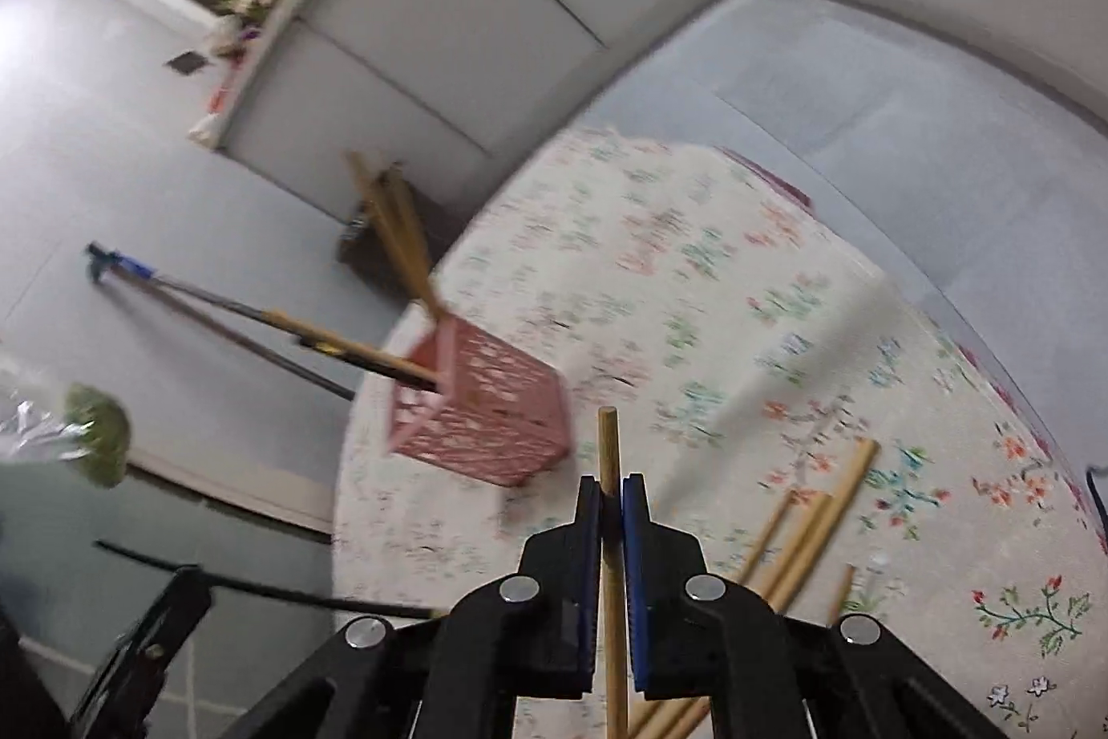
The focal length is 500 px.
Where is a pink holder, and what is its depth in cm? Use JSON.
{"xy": [493, 422], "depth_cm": 27.8}
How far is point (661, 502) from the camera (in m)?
0.256
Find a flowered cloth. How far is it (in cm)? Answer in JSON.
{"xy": [685, 295], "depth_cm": 30.8}
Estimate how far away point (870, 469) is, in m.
0.194
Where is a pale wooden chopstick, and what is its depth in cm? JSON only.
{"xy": [644, 708], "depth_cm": 20.9}
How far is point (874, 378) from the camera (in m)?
0.208
